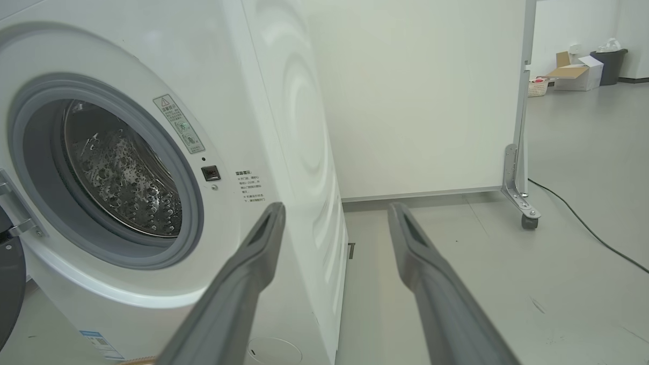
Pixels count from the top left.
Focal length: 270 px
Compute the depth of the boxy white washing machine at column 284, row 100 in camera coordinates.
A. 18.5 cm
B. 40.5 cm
B

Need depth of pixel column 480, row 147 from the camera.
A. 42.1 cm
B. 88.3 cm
B

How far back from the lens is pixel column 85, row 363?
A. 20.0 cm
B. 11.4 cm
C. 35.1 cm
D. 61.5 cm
D

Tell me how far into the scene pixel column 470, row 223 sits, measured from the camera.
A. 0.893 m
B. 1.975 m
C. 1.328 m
A

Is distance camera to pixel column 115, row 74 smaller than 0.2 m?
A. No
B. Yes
A

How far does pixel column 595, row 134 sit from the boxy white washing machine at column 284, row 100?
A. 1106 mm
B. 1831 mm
B

